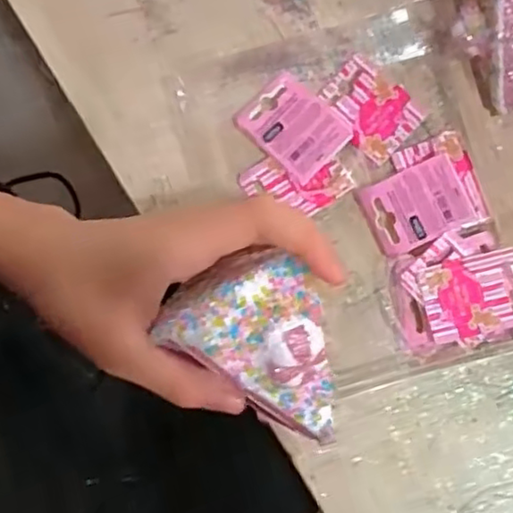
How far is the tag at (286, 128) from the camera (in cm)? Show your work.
Endpoints: (259, 92), (332, 160)
Actual size ≈ 6.0 cm
Size in the image = √((332 − 259)² + (160 − 92)²) = 100 px
Focal length ≈ 640 px
Distance from the camera = focal length × actual size ÷ size in the image = 640 × 6.0 ÷ 100 = 38.4 cm
